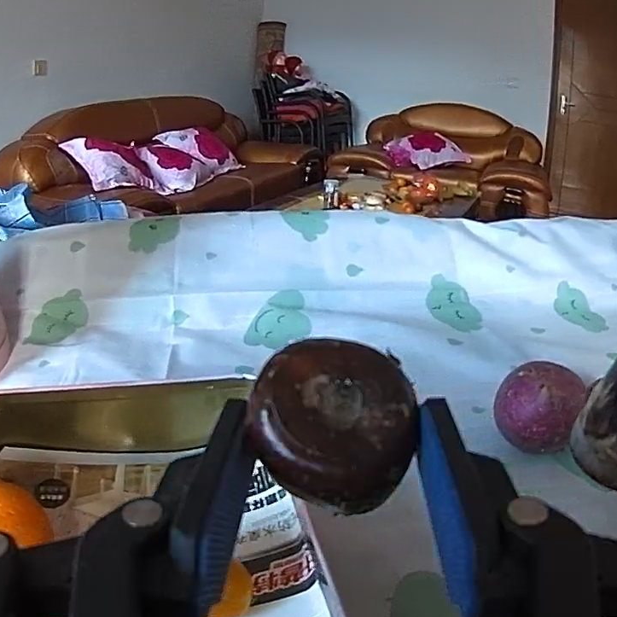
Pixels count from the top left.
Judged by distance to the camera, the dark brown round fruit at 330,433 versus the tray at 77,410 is closer.
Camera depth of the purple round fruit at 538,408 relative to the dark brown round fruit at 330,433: farther.
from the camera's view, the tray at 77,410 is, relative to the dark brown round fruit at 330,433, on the left.
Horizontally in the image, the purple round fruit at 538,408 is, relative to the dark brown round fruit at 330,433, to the right.
